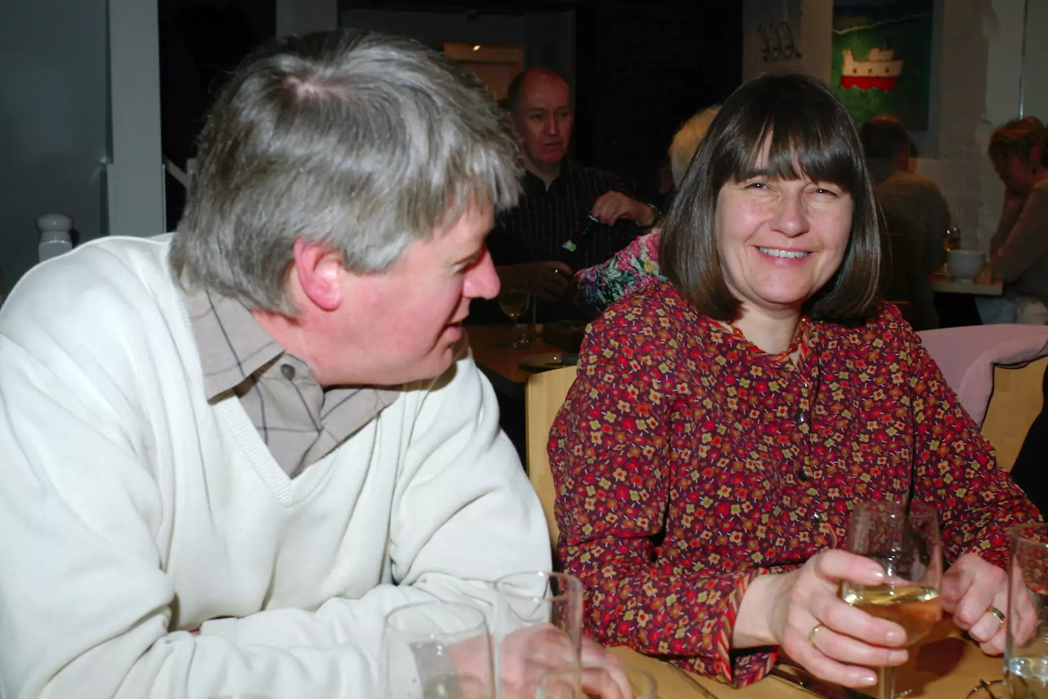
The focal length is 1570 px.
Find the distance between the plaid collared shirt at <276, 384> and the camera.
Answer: approx. 1.34 meters
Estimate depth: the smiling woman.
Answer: approx. 1.58 meters
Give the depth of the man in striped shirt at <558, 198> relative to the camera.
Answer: approx. 3.53 meters
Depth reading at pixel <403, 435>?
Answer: approx. 1.43 meters
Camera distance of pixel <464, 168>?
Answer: approx. 1.27 meters
